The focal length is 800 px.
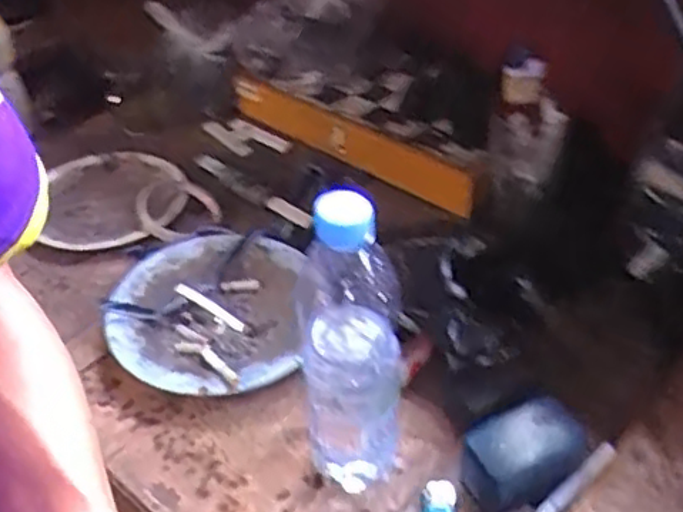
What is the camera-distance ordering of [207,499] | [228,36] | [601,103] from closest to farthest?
[207,499]
[601,103]
[228,36]

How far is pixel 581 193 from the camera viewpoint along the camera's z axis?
758 millimetres

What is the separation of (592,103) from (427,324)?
26.5 centimetres

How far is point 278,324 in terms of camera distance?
69.8 cm

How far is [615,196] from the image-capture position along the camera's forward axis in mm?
730

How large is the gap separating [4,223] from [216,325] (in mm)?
362

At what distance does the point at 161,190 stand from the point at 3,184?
516 millimetres

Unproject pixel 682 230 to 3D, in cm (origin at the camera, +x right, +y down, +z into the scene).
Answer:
(29.1, -2.2, 69.1)

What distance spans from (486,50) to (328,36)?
20.1cm

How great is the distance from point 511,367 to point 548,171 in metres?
0.25

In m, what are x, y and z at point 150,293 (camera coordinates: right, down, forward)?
(-0.176, 0.034, 0.732)

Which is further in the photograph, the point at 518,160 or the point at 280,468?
the point at 518,160

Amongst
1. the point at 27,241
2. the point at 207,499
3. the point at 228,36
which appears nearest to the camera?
the point at 27,241

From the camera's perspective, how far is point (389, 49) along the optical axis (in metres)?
1.02

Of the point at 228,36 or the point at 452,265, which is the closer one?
the point at 452,265

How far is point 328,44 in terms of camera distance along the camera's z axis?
912 mm

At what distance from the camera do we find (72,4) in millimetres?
1168

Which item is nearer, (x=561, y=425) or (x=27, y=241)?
(x=27, y=241)

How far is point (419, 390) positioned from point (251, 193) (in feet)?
1.03

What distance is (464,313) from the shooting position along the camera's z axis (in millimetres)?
605

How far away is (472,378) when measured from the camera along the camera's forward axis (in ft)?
2.02

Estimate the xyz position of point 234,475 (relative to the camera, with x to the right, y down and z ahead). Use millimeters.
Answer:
(-80, 164, 597)

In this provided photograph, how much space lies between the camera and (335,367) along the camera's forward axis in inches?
20.78
